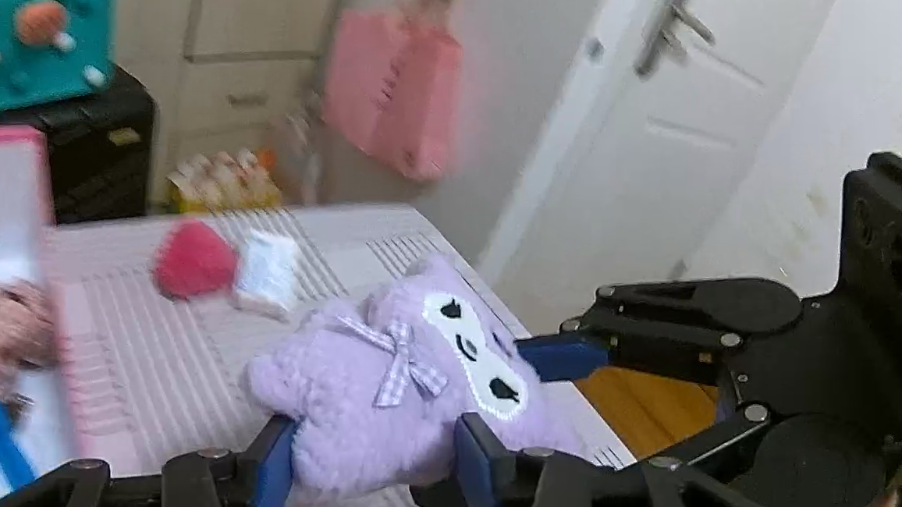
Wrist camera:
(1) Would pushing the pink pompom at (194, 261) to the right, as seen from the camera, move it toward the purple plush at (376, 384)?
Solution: yes
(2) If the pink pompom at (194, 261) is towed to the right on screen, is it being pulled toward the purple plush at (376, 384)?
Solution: yes
